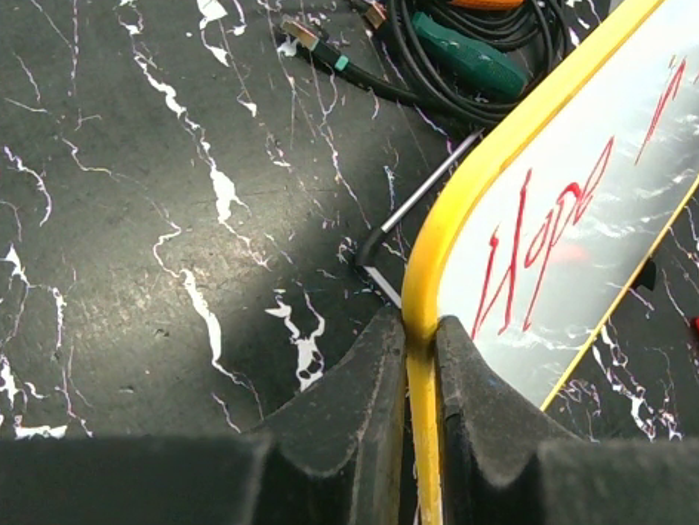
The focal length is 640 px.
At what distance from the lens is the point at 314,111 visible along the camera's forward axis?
1.250ft

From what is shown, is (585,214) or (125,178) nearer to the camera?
(585,214)

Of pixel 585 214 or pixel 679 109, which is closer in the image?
pixel 585 214

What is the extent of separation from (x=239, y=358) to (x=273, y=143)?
12.1 cm

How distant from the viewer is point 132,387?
1.048 feet

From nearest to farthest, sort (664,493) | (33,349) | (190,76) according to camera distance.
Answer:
(664,493), (33,349), (190,76)

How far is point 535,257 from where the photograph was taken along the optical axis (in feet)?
0.591

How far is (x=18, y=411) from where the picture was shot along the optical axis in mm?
301

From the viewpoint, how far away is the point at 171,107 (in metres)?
0.351

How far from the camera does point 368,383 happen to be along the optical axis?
9.6cm

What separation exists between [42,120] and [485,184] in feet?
0.906

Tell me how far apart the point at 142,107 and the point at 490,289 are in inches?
9.82

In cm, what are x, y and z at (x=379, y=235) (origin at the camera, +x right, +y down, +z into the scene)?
(1.9, -1.6, 37.6)

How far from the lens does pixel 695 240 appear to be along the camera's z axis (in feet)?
1.579

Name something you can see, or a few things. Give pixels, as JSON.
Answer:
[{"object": "black cable coil", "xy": [496, 113]}]

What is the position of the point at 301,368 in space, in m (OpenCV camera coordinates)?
(-0.024, 0.057, 0.350)

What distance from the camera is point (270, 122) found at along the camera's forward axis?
0.370 meters

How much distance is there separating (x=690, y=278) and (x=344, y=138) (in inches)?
11.63
